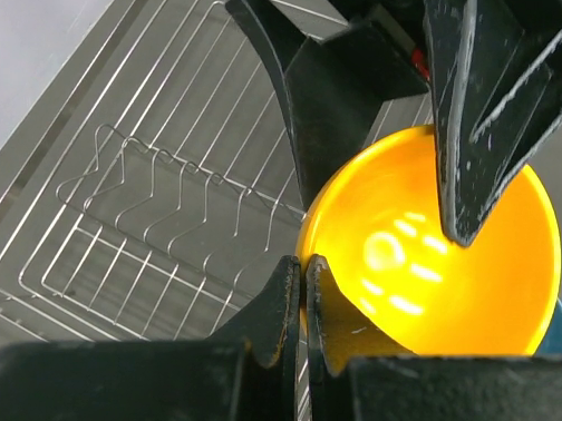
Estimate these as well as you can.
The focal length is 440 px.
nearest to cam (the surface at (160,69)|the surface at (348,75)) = surface at (348,75)
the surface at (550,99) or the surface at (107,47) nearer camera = surface at (550,99)
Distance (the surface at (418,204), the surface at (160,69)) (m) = 0.410
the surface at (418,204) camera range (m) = 0.187
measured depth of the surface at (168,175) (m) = 0.474
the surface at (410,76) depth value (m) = 0.212
